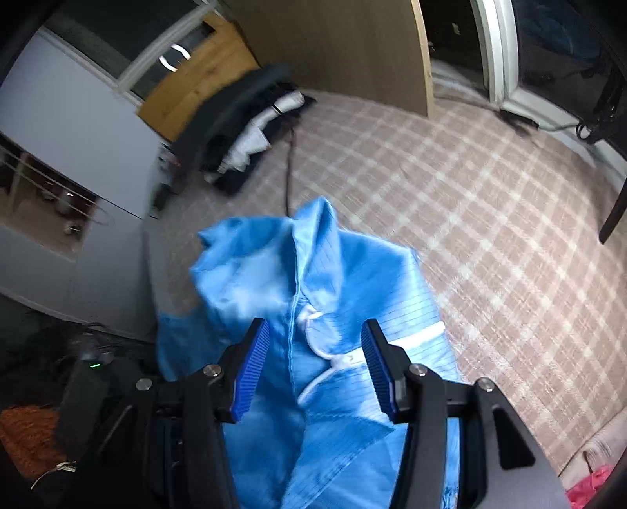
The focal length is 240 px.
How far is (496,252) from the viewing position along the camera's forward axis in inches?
7.30

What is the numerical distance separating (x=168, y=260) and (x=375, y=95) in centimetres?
57.9

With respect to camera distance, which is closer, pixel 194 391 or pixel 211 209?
pixel 194 391

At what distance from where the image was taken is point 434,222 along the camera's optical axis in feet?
0.757

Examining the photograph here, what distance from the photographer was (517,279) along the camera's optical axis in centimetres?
16.5

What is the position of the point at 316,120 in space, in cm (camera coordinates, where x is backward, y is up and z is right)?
(-40.9, 27.2, 0.0)

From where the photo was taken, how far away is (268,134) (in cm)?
39.6

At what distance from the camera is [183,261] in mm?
475

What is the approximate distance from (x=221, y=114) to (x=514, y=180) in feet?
1.457

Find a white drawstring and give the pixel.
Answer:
(342, 362)

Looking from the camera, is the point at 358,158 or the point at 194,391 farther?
the point at 358,158

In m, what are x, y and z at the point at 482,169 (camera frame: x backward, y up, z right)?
(-0.216, 0.106, 0.192)

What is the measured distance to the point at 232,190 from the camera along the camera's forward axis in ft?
1.444

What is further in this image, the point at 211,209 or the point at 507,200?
the point at 211,209

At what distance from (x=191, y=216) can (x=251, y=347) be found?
54.2 centimetres

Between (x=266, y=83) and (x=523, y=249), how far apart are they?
0.453 metres

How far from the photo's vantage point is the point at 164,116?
506mm

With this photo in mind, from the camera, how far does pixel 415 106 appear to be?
27.9 cm
